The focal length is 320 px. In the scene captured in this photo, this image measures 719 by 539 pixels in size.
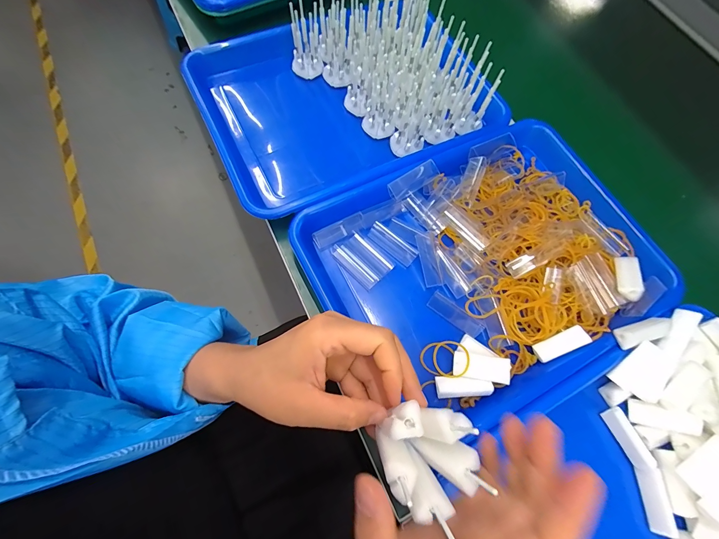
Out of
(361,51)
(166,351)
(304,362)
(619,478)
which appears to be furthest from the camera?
(361,51)

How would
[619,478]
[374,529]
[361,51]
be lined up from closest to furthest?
1. [374,529]
2. [619,478]
3. [361,51]

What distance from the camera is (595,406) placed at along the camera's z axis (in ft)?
0.967

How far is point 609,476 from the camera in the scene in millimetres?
281

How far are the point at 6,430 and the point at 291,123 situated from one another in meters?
0.372

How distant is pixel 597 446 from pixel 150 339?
400mm

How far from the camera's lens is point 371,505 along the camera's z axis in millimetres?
154

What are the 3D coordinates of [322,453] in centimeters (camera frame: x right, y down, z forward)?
(-3.8, 18.8, 32.5)

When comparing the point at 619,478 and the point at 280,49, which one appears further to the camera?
the point at 280,49

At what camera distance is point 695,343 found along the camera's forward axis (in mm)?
284

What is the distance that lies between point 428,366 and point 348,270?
0.389 feet

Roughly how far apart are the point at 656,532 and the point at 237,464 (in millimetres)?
350

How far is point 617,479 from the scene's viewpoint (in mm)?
277

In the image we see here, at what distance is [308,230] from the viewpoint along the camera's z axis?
315mm

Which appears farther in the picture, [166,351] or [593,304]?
[593,304]

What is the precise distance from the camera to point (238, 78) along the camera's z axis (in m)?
0.415

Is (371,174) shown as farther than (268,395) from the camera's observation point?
Yes

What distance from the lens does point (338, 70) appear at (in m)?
0.399

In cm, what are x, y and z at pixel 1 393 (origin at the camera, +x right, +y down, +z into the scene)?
(-17.2, 5.9, 15.3)

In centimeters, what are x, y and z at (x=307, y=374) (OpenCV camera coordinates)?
(-3.2, 6.5, 19.6)

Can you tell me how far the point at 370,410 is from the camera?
7.91 inches

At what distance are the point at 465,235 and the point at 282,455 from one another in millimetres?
290
